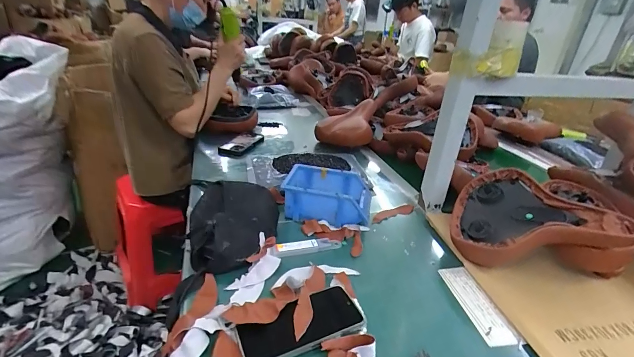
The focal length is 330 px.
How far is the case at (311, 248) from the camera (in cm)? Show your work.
Opposite edges: (273, 252), (341, 243)
Physical size: about 12.2 cm
Size in pixels = sqrt((341 - 273)^2 + (252 - 243)^2) = 69 px
Distance from the camera = focal length * physical size / size in pixels = 330 * 12.2 / 69 = 58.3 cm
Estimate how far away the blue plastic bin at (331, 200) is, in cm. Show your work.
Opposite edges: (279, 186), (371, 199)
Physical size: about 19.3 cm
Size in pixels = sqrt((371 - 279)^2 + (199 - 186)^2) = 93 px
Distance from the camera = focal length * physical size / size in pixels = 330 * 19.3 / 93 = 68.5 cm
